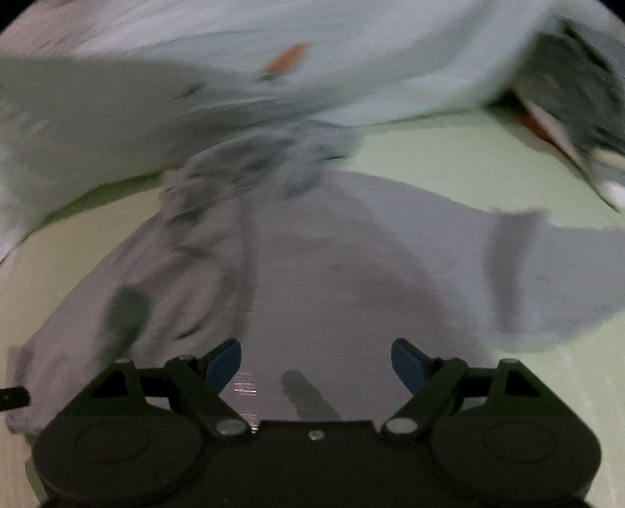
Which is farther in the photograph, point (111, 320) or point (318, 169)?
point (318, 169)

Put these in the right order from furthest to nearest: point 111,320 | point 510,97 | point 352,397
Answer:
point 510,97
point 111,320
point 352,397

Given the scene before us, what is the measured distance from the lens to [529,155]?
344 millimetres

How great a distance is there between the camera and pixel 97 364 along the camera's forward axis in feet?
0.630

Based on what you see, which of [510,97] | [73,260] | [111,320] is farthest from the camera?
[510,97]

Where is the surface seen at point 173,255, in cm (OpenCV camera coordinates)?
(-14.4, -1.7, 26.1)

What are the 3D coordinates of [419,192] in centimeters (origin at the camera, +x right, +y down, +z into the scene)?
(11.2, -8.9, 30.1)

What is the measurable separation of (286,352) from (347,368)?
4.5cm

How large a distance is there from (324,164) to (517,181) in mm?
256

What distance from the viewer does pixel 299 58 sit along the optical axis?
0.277m

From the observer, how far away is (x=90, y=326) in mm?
228

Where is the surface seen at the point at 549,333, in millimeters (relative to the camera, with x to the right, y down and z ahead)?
(191, 50, 181)

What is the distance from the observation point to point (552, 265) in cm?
21.9

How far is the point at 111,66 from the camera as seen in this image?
0.208m

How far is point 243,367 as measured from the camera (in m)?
0.198

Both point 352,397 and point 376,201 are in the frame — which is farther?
point 376,201

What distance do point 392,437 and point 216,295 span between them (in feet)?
0.712

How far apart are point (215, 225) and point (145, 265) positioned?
0.279ft

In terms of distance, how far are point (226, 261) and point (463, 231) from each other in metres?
0.230

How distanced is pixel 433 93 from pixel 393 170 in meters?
0.178

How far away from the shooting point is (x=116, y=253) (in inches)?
11.87

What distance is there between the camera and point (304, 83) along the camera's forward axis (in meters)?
0.308

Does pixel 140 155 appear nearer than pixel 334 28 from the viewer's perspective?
No
